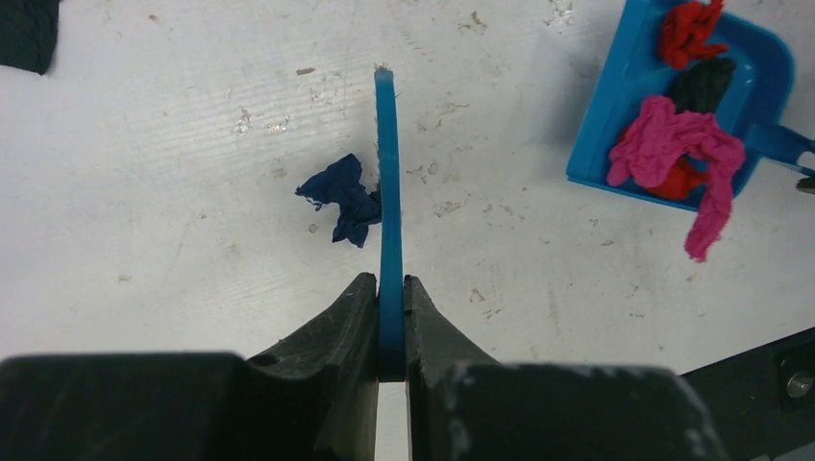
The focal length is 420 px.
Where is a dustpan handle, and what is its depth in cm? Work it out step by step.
Position in the image: (774, 141)
Edge pixels: (776, 162), (791, 130)
Apparent span = √((791 − 776)² + (162 − 130)²) = 35 px
Physical span ≈ 2.2 cm
Depth = focal length × physical span ÷ apparent span = 420 × 2.2 ÷ 35 = 26.4 cm
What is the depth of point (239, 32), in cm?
27.2
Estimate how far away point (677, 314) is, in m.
0.384
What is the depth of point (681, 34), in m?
0.239
